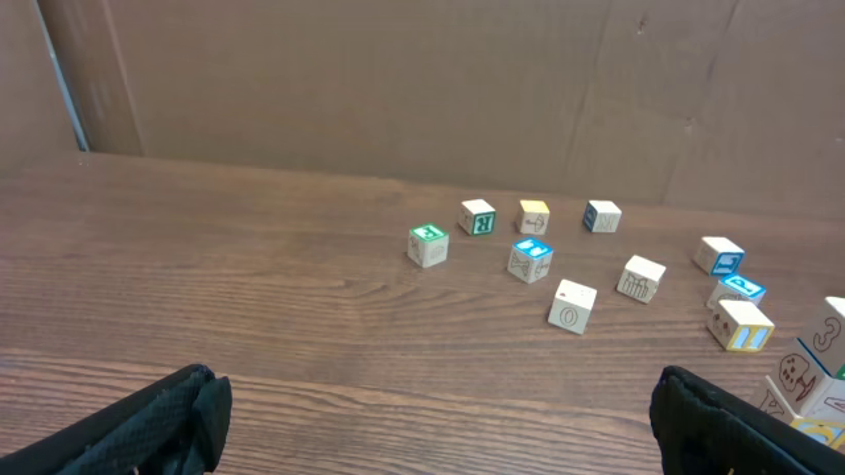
How far sideways must you move the gripper to be aligned with the tower at [816, 380], in centimeters? A rough figure will do. Leave out the unit. Use signs: + is right.
21
What is the forward (approach-axis) distance from the jaw tips to the tower at [816, 380], in centimeters? A rough figure will do. Leave out the unit.
10
